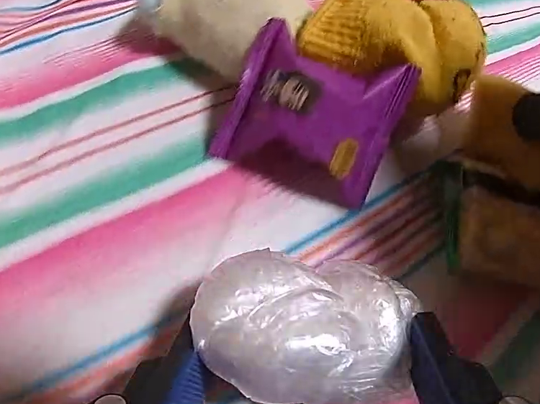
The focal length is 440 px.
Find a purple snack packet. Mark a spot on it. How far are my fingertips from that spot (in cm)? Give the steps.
Where the fingertips would meet: at (309, 316), depth ≈ 13.1 cm
Purple snack packet: at (338, 120), depth ≈ 14.6 cm
Ahead = object depth - fingertip depth = 14.6 - 13.1 = 1.5 cm
Right of the fingertips ≈ 1.0 cm
Down from the fingertips ≈ -6.2 cm
Straight-line distance = √(ahead² + right² + down²) = √(1.5² + 1.0² + (-6.2)²) = 6.5 cm
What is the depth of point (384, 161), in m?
0.18
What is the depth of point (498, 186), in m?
0.16
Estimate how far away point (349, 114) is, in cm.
14.7
